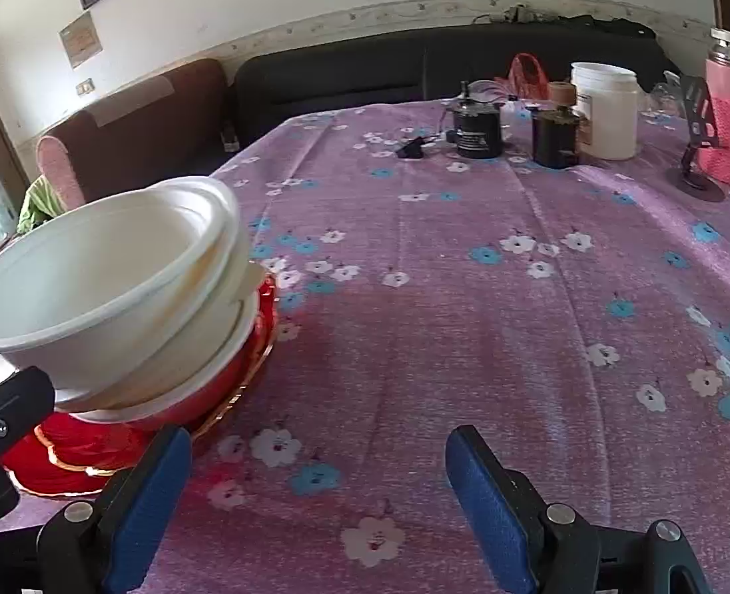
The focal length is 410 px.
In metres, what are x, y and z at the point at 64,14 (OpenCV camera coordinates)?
(-1.730, -1.783, 1.524)

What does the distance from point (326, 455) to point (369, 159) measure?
397 mm

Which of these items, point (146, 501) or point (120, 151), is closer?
point (146, 501)

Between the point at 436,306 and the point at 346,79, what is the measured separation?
1.445m

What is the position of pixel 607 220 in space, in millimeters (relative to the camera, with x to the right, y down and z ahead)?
(212, -68, 306)

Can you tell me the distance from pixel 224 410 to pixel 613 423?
0.196 m

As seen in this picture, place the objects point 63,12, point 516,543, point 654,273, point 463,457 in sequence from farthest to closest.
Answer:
point 63,12, point 654,273, point 463,457, point 516,543

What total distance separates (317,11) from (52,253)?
69.95 inches

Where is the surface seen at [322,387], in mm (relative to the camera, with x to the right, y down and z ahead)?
(-24, 50, 223)

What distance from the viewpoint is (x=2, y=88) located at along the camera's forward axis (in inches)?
73.64

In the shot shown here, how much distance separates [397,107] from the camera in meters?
0.675

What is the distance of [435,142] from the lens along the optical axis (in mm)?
506

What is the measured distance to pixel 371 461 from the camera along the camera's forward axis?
183 millimetres

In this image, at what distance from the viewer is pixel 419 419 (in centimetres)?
19.8

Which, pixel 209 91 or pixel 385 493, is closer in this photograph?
pixel 385 493

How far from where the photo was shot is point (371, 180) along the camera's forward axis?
1.445 ft

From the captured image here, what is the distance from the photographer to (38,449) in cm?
16.6

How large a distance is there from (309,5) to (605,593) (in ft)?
6.482

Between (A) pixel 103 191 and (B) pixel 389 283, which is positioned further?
(A) pixel 103 191

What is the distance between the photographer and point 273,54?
149.4 cm

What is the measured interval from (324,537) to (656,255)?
303mm

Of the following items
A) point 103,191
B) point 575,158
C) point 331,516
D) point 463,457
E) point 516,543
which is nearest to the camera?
point 516,543

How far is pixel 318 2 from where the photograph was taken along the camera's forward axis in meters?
1.449
